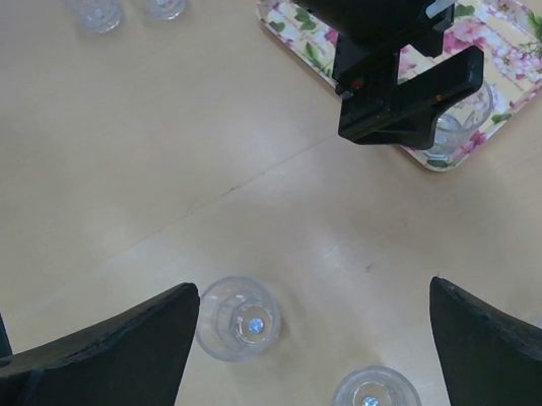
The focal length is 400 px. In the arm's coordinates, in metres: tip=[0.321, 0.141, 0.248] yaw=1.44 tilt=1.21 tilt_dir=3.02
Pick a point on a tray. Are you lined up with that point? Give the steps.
Tray: pixel (518, 53)
Where the gripper would land if it went straight down: (333, 341)
Error right in the picture: about 0.204 m
Error up in the picture: about 0.294 m
Picture right, in the arm's axes = (cos(yaw), sin(yaw)) = (cos(1.44), sin(1.44)) = (0.130, 0.991)
Picture up, in the arm's axes = (-sin(yaw), cos(yaw)) = (-0.991, 0.130)
Move = error right * picture right + error up * picture up = 0.204 * (0.130, 0.991) + 0.294 * (-0.991, 0.130) = (-0.265, 0.240) m
Target = tip + move = (0.321, 0.141) + (-0.265, 0.240) = (0.056, 0.381) m
Length of the move = sqrt((-0.265)^2 + 0.240^2) = 0.358 m
Lined up (within 0.02 m)? 0.358 >= 0.02, so no
